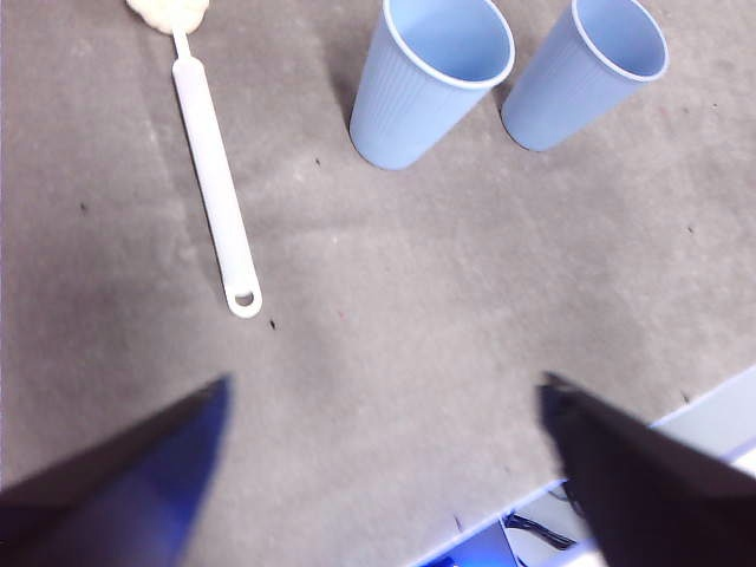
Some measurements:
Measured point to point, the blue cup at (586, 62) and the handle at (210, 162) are ten inches apart.
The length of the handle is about seven inches.
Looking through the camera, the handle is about thirteen inches away.
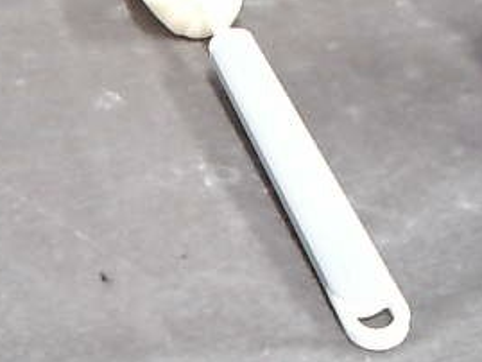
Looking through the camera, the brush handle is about nine inches away.
